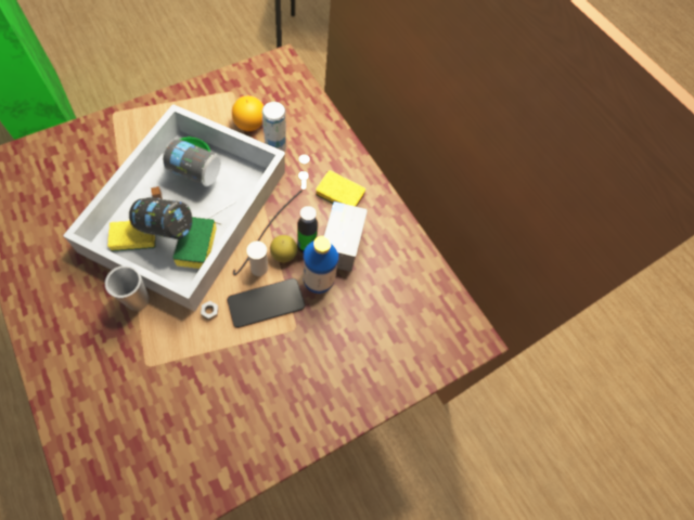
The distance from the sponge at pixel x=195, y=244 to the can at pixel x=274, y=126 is 31.9 cm.
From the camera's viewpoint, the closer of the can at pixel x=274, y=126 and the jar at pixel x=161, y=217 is the jar.
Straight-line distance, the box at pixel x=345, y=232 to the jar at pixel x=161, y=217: 37.3 cm.
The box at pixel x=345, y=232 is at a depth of 106.3 cm.
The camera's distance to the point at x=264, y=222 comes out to 114.3 cm.
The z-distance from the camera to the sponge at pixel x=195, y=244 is 105.7 cm.
